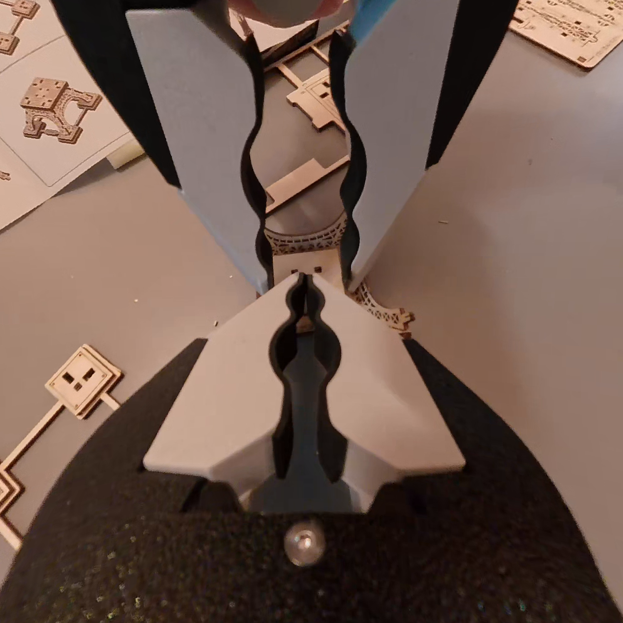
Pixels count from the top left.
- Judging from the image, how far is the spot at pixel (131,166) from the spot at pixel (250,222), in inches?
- Around 5.2 inches
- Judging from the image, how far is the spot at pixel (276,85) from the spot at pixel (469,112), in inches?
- Around 4.6 inches
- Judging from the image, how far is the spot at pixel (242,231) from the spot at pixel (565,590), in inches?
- Around 4.3 inches
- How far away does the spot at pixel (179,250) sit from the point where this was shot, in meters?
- Around 0.175 meters
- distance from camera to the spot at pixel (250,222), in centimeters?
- Around 10.9 centimeters
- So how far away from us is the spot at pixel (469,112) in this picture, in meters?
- Around 0.196 meters
